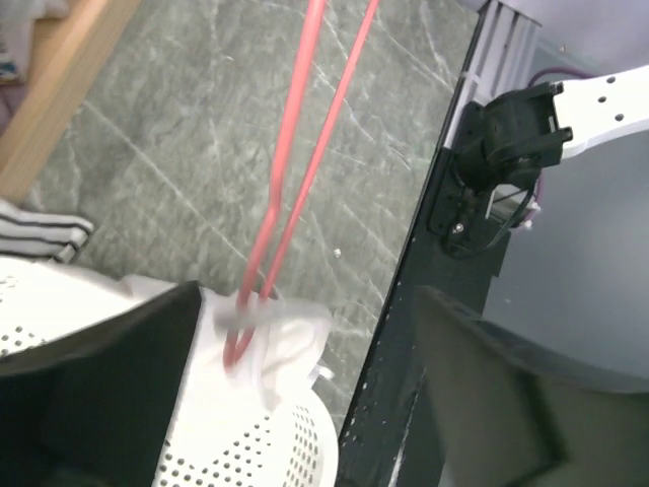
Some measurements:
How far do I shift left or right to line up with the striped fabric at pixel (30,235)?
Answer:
265 mm to the left, roughly.
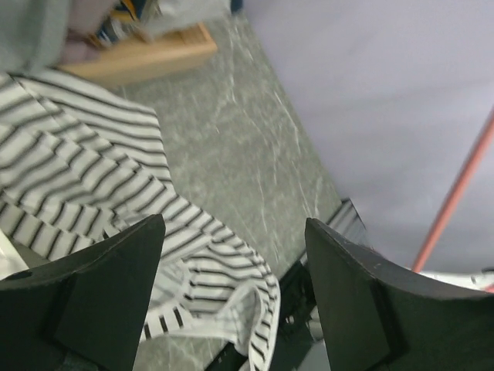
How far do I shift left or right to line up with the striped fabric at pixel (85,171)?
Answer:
170 mm to the left, roughly.
